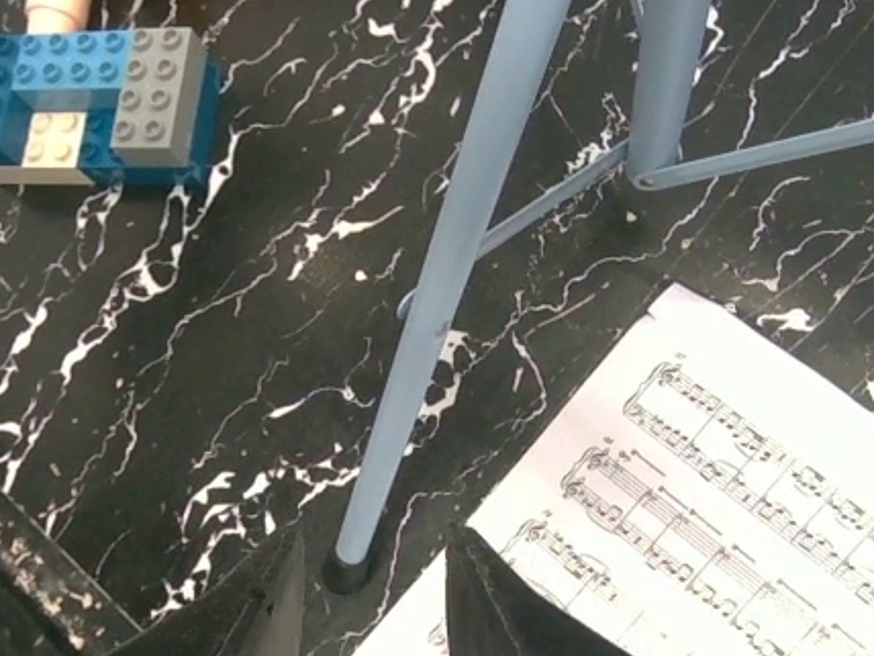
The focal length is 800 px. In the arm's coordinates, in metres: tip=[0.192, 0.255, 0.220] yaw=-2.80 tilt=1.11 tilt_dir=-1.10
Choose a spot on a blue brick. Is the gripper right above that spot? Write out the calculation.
Blue brick: at (68, 72)
Spot straight below the gripper: (492, 595)
Gap right in the image ≈ -0.197 m
Gap up in the image ≈ 0.255 m
Image right, in the arm's axes = (cos(yaw), sin(yaw)) = (cos(-2.80), sin(-2.80)) = (-0.942, -0.335)
Image up, in the arm's axes = (-sin(yaw), cos(yaw)) = (0.335, -0.942)
Move = gap right × image right + gap up × image up = -0.197 × (-0.942, -0.335) + 0.255 × (0.335, -0.942) = (0.271, -0.174) m
Target = tip + move = (0.192, 0.255) + (0.271, -0.174) = (0.463, 0.081) m
Length of the move = √(0.271² + (-0.174)²) = 0.322 m
Lined up (within 0.02 m)? 0.322 ≥ 0.02, so no
